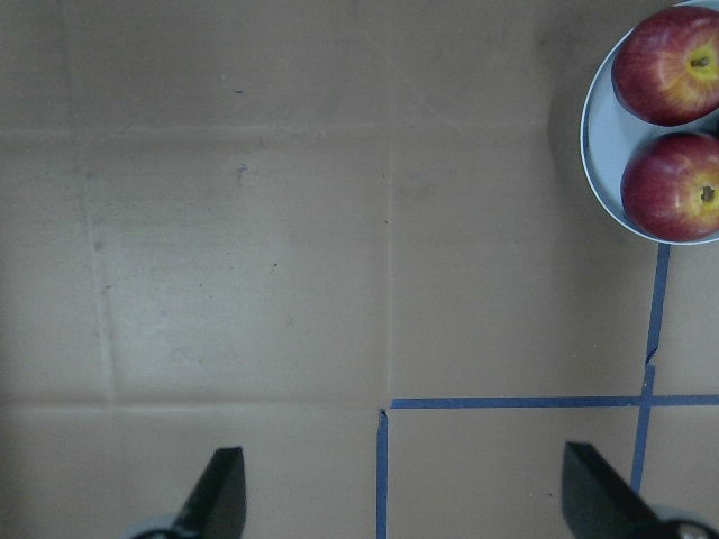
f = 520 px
up/down in my cam frame to face the apple at (670, 180)
Answer in a sentence. In the camera picture, the vertical way to aim at the apple at (670, 180) is up.
how much sideways and how much vertical for the gripper to target the plate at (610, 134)
Use millimeters. Answer in a sentence. The sideways and vertical offset from the gripper's axis to the plate is 183 mm right and 136 mm up.
How far from the camera would you say the apple at (670, 180) is, in millimeters? Answer in a sentence. From where the picture was taken, the apple at (670, 180) is about 362 mm away.
